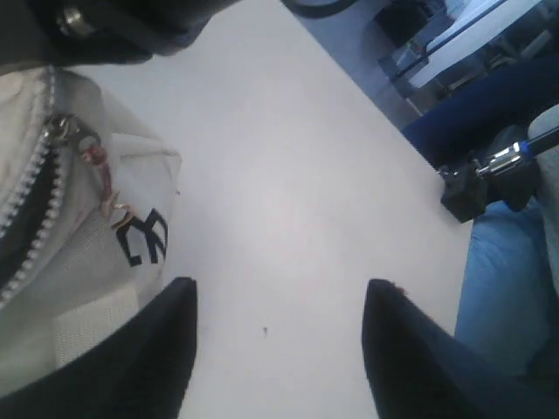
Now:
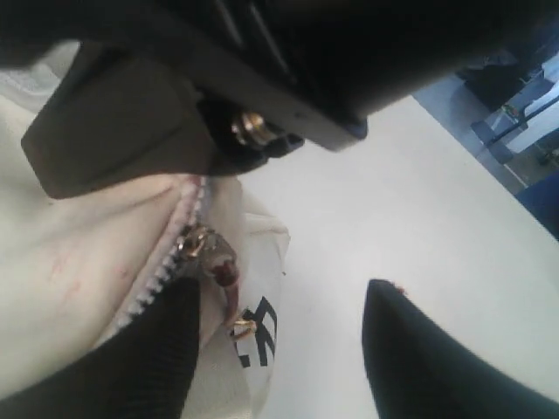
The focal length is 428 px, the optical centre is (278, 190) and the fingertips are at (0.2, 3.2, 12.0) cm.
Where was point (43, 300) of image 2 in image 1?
out of view
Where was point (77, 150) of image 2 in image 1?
out of view
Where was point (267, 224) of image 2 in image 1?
[156, 146]
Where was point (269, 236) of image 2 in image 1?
[159, 157]
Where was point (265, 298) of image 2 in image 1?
[155, 209]
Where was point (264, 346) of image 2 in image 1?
[154, 248]
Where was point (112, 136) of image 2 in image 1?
out of view
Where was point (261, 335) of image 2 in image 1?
[151, 238]
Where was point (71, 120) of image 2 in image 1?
out of view
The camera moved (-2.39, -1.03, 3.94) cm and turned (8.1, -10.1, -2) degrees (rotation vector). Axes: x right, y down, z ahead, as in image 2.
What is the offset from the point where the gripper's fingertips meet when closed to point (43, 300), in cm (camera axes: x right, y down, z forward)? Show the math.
In image 1: out of view, so can't triangulate
Depth by eye ~ 11.6 cm
Right of the camera = (x - centre x) * depth / focal length = (43 - 278) * 11.6 / 428 = -6.4 cm
Down from the camera = (y - centre y) * depth / focal length = (300 - 190) * 11.6 / 428 = 3.0 cm
From the fingertips = (right, down, depth) - fingertips = (-6.4, 3.0, 11.6) - (0.2, 3.2, 12.0) = (-6.6, -0.2, -0.4) cm
Between the fingers? no
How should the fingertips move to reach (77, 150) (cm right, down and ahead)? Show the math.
In image 1: out of view, so can't triangulate
Depth by eye ~ 10.8 cm
Right of the camera = (x - centre x) * depth / focal length = (77 - 278) * 10.8 / 428 = -5.1 cm
Down from the camera = (y - centre y) * depth / focal length = (150 - 190) * 10.8 / 428 = -1.0 cm
From the fingertips = (right, down, depth) - fingertips = (-5.1, -1.0, 10.8) - (0.2, 3.2, 12.0) = (-5.3, -4.2, -1.2) cm
Between the fingers? no
